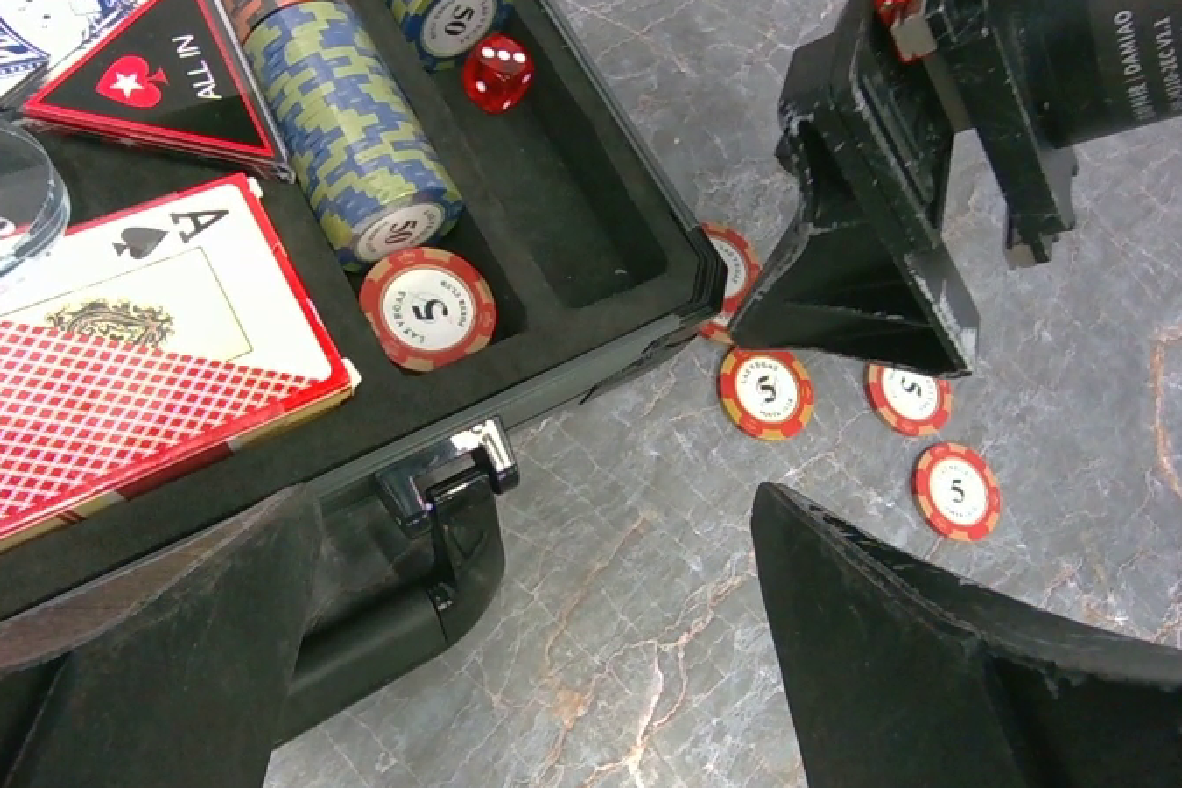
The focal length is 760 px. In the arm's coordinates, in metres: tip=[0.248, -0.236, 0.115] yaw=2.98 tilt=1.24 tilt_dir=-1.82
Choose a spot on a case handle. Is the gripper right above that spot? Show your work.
Case handle: pixel (454, 545)
Where the gripper would land: (478, 560)
Offset right in the picture ≈ -0.008 m
Offset up in the picture ≈ 0.003 m
Picture right, in the arm's axes = (cos(yaw), sin(yaw)) = (cos(2.98), sin(2.98)) = (-0.987, 0.161)
Picture up, in the arm's axes = (-sin(yaw), cos(yaw)) = (-0.161, -0.987)
Move = offset right × picture right + offset up × picture up = -0.008 × (-0.987, 0.161) + 0.003 × (-0.161, -0.987) = (0.007, -0.004) m
Target = tip + move = (0.248, -0.236) + (0.007, -0.004) = (0.255, -0.240) m
Distance to move = √(0.007² + (-0.004)²) = 0.008 m
Lined up (within 0.02 m)? 0.008 < 0.02, so yes
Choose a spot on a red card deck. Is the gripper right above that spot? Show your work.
Red card deck: pixel (98, 365)
Where the gripper would land: (478, 560)
Offset right in the picture ≈ -0.094 m
Offset up in the picture ≈ 0.036 m
Picture right, in the arm's axes = (cos(yaw), sin(yaw)) = (cos(2.98), sin(2.98)) = (-0.987, 0.161)
Picture up, in the arm's axes = (-sin(yaw), cos(yaw)) = (-0.161, -0.987)
Move = offset right × picture right + offset up × picture up = -0.094 × (-0.987, 0.161) + 0.036 × (-0.161, -0.987) = (0.087, -0.051) m
Target = tip + move = (0.248, -0.236) + (0.087, -0.051) = (0.335, -0.287) m
Distance to move = √(0.087² + (-0.051)²) = 0.101 m
Lined up (within 0.02 m)? 0.101 ≥ 0.02, so no
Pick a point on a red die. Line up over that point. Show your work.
Red die: pixel (498, 70)
Where the gripper would land: (478, 560)
Offset right in the picture ≈ -0.001 m
Offset up in the picture ≈ 0.156 m
Picture right, in the arm's axes = (cos(yaw), sin(yaw)) = (cos(2.98), sin(2.98)) = (-0.987, 0.161)
Picture up, in the arm's axes = (-sin(yaw), cos(yaw)) = (-0.161, -0.987)
Move = offset right × picture right + offset up × picture up = -0.001 × (-0.987, 0.161) + 0.156 × (-0.161, -0.987) = (-0.024, -0.154) m
Target = tip + move = (0.248, -0.236) + (-0.024, -0.154) = (0.224, -0.390) m
Distance to move = √((-0.024)² + (-0.154)²) = 0.156 m
Lined up already (within 0.02 m)? 0.156 ≥ 0.02, so no
